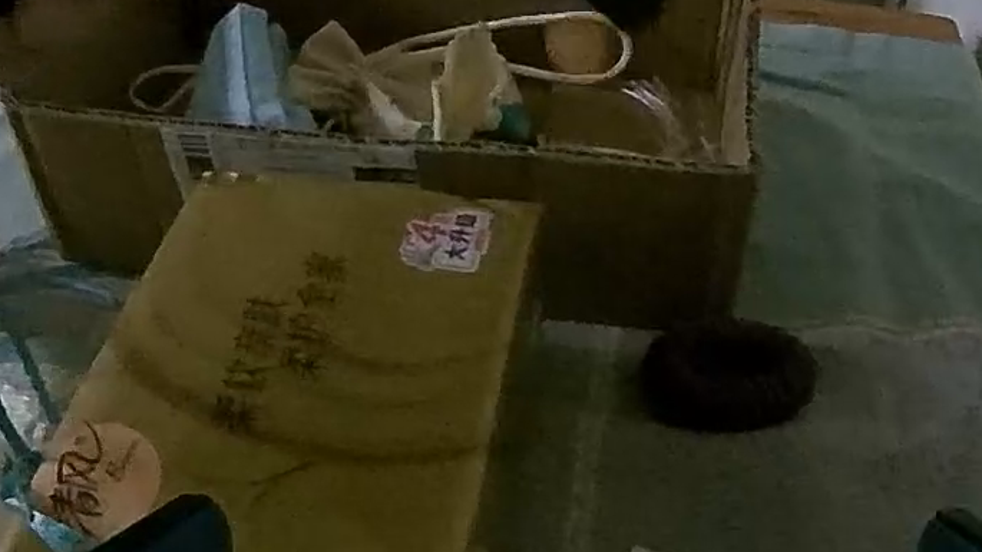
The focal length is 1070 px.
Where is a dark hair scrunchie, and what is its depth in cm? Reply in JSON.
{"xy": [731, 379], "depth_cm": 28.2}
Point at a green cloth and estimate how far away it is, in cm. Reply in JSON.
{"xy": [902, 429], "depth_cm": 28.1}
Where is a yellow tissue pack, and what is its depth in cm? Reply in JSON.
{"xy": [327, 386], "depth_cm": 21.7}
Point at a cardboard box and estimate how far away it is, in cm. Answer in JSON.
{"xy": [386, 172], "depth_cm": 28.2}
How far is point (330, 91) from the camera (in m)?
0.354
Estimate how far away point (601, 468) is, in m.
0.275
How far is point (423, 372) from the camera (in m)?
0.223
